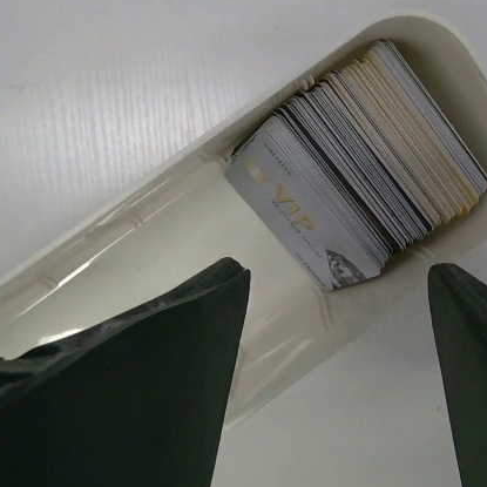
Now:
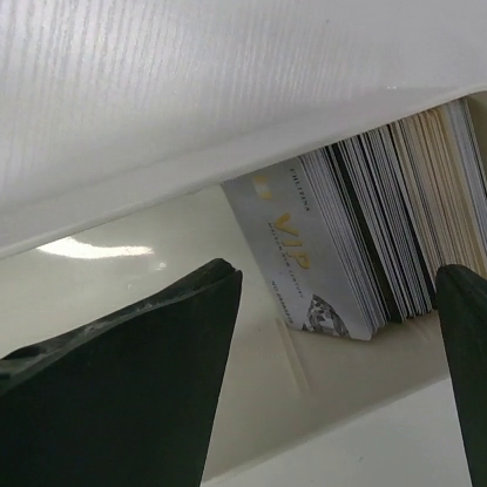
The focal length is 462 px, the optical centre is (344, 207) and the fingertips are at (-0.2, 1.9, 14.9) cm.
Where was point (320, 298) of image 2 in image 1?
[332, 251]
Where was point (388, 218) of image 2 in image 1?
[358, 163]
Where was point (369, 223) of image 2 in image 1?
[342, 171]
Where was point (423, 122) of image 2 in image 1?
[359, 72]
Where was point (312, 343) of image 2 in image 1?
[343, 295]
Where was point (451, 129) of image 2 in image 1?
[388, 72]
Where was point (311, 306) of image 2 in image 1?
[329, 263]
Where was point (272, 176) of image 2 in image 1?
[257, 157]
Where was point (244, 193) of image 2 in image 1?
[245, 180]
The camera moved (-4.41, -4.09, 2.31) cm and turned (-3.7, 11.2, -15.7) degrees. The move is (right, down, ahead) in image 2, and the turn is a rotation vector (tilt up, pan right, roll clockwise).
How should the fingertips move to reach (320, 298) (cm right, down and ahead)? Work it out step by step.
In image 1: (332, 251)
Lens distortion: small
Without the rotation = (332, 251) rotated by (3.7, -11.2, 15.7) degrees = (234, 205)
Parallax in y = 205 - 298 = -93 px
Pixels from centre = 205 - 207 = -2 px
Depth = (focal length * move down - pixels from centre * move ahead) / parallax = (462 * (-4.09) - (-2) * 2.31) / (-93) = (-1889.58 - (-4.62)) / (-93) = -1884.96 / (-93) = 20.3 cm
Right of the camera = (x - centre x) * depth / focal length = (320 - 344) * 20.3 / 462 = -1.1 cm
Down from the camera = (y - centre y) * depth / focal length = (298 - 207) * 20.3 / 462 = 4.0 cm
Offset = (right, down, depth) - fingertips = (-1.1, 4.0, 20.3) - (-0.2, 1.9, 14.9) = (-0.9, 2.1, 5.4) cm
Would closing now pinch that exact spot? no
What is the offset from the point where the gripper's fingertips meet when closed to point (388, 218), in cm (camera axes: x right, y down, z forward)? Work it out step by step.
In image 1: (358, 163)
Lens distortion: small
Without the rotation = (358, 163) rotated by (3.7, -11.2, 15.7) degrees = (284, 125)
Parallax in x = 284 - 388 = -104 px
Pixels from centre = 284 - 344 = -60 px
Depth = (focal length * move right - pixels from centre * move ahead) / parallax = (462 * (-4.41) - (-60) * 2.31) / (-104) = (-2037.42 - (-138.6)) / (-104) = -1898.82 / (-104) = 18.3 cm
Right of the camera = (x - centre x) * depth / focal length = (388 - 344) * 18.3 / 462 = 1.7 cm
Down from the camera = (y - centre y) * depth / focal length = (218 - 207) * 18.3 / 462 = 0.4 cm
Offset = (right, down, depth) - fingertips = (1.7, 0.4, 18.3) - (-0.2, 1.9, 14.9) = (1.9, -1.5, 3.4) cm
Would closing now pinch that exact spot? no
